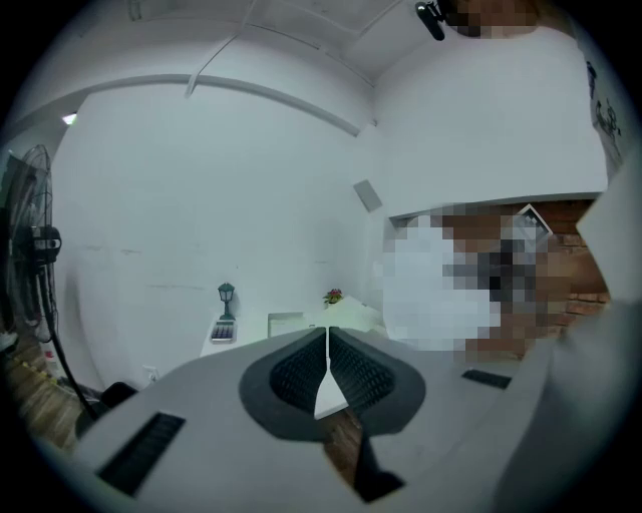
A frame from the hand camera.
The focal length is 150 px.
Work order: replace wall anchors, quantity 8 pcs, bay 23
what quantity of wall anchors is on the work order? 8 pcs
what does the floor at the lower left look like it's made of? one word Wood
Is the white wall at [200, 199] nearer than 100 cm to the camera or not? (yes/no) yes
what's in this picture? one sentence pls A fisheye view from a gripper camera inside a white-walled room, with the gripper's dark textured fingers at the bottom and part of the view pixelated.
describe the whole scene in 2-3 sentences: A wide fisheye camera looks across a mostly white room, with a black fan on the left and a small dark lantern and some flowers by the wall. Dark gripper fingers sit at the bottom center around a thin white spatula-shaped piece. On the right, a pixelated area sits in front of a brick-patterned surface.
